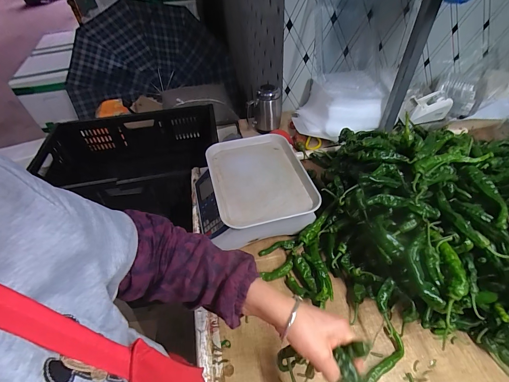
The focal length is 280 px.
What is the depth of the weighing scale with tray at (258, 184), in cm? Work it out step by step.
Edges: (195, 195), (320, 195)
True size ≈ 30.0 cm
Size in the image = 320 − 195 = 125 px
Depth = focal length × true size ÷ size in the image = 280 × 30.0 ÷ 125 = 67.2 cm
